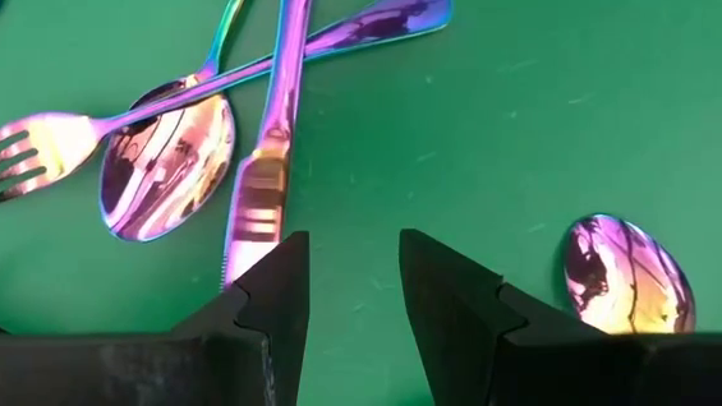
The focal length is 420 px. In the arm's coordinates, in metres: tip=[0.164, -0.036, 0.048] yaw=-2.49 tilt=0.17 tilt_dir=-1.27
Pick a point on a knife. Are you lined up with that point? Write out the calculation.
Knife: at (268, 138)
Where the gripper would land: (332, 197)
Gap right in the image ≈ -0.025 m
Gap up in the image ≈ 0.025 m
Image right, in the arm's axes = (cos(yaw), sin(yaw)) = (cos(-2.49), sin(-2.49)) = (-0.795, -0.606)
Image up, in the arm's axes = (-sin(yaw), cos(yaw)) = (0.606, -0.795)
Move = gap right × image right + gap up × image up = -0.025 × (-0.795, -0.606) + 0.025 × (0.606, -0.795) = (0.035, -0.005) m
New position = tip + move = (0.164, -0.036) + (0.035, -0.005) = (0.199, -0.041) m
Length of the move = √(0.035² + (-0.005)²) = 0.035 m
Lined up (within 0.02 m)? 0.035 ≥ 0.02, so no
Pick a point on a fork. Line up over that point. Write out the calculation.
Fork: at (45, 150)
Where the gripper would land: (332, 197)
Gap right in the image ≈ -0.111 m
Gap up in the image ≈ 0.023 m
Image right, in the arm's axes = (cos(yaw), sin(yaw)) = (cos(-2.49), sin(-2.49)) = (-0.795, -0.606)
Image up, in the arm's axes = (-sin(yaw), cos(yaw)) = (0.606, -0.795)
Move = gap right × image right + gap up × image up = -0.111 × (-0.795, -0.606) + 0.023 × (0.606, -0.795) = (0.102, 0.049) m
New position = tip + move = (0.164, -0.036) + (0.102, 0.049) = (0.266, 0.013) m
Length of the move = √(0.102² + 0.049²) = 0.113 m
Already lined up (within 0.02 m)? 0.113 ≥ 0.02, so no
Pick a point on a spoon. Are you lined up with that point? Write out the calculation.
Spoon: at (166, 170)
Where the gripper would land: (332, 197)
Gap right in the image ≈ -0.065 m
Gap up in the image ≈ 0.013 m
Image right, in the arm's axes = (cos(yaw), sin(yaw)) = (cos(-2.49), sin(-2.49)) = (-0.795, -0.606)
Image up, in the arm's axes = (-sin(yaw), cos(yaw)) = (0.606, -0.795)
Move = gap right × image right + gap up × image up = -0.065 × (-0.795, -0.606) + 0.013 × (0.606, -0.795) = (0.060, 0.029) m
New position = tip + move = (0.164, -0.036) + (0.060, 0.029) = (0.224, -0.007) m
Length of the move = √(0.060² + 0.029²) = 0.067 m
Lined up (within 0.02 m)? 0.067 ≥ 0.02, so no
